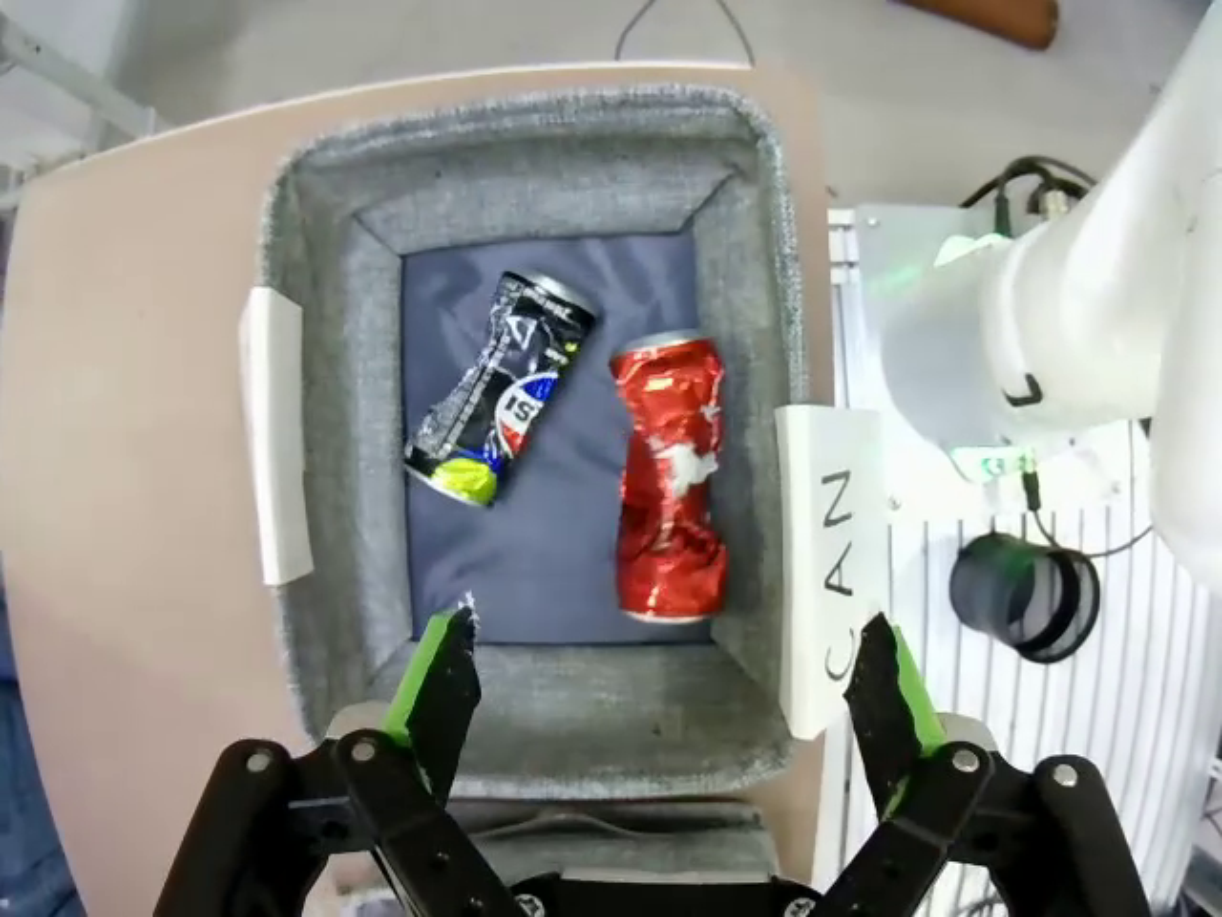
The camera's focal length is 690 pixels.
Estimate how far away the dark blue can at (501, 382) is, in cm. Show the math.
Physical size ≈ 11.4 cm
Endpoints: (439, 492), (559, 281)
Apparent size = √((559 - 439)² + (492 - 281)²) = 243 px
Depth = focal length × physical size / apparent size = 690 × 11.4 / 243 = 32.4 cm
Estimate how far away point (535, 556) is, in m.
0.359
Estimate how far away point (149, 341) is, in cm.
37.9
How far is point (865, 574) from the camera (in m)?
0.288
